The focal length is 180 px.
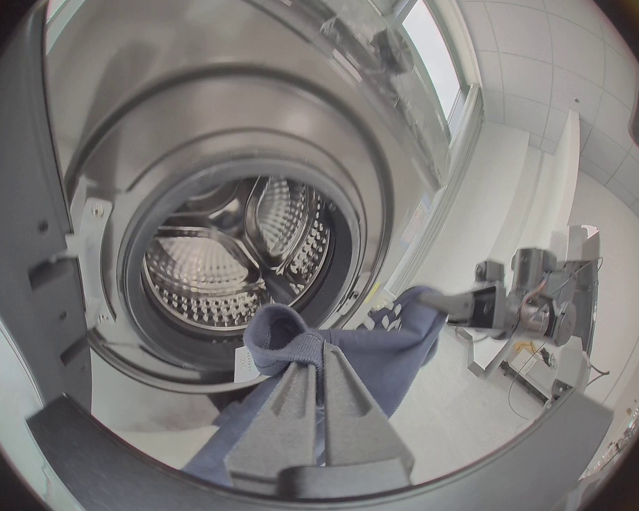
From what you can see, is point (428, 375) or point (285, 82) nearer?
point (285, 82)

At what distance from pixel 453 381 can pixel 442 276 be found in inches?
54.36

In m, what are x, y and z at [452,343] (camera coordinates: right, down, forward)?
(1.456, 0.974, 1.638)

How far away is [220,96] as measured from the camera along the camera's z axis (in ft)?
0.330

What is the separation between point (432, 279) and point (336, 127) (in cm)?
248.2

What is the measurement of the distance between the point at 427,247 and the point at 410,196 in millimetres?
2072

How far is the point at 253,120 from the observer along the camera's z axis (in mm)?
126

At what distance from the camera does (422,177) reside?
29.1 centimetres

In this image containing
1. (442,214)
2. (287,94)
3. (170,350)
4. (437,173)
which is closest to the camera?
(287,94)

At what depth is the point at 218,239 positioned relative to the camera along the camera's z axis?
0.437 metres

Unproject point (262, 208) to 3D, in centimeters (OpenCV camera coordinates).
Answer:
(-14.9, -12.2, 45.8)

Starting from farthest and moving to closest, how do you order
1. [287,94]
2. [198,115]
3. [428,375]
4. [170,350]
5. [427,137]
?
[428,375] → [427,137] → [170,350] → [287,94] → [198,115]

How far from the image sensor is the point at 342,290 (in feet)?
1.054

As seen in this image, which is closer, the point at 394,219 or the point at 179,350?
the point at 179,350

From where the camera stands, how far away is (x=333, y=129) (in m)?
0.168

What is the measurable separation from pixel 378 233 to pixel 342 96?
0.216 metres

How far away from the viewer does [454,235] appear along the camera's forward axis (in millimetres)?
1981

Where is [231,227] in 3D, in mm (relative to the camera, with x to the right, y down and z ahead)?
(-224, -71, 437)

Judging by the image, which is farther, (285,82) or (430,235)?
(430,235)

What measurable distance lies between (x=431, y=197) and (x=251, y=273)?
1.745ft

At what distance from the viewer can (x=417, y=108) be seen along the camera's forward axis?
7.77 inches

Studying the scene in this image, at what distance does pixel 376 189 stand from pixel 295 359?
24.0 cm

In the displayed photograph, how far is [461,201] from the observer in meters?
1.917
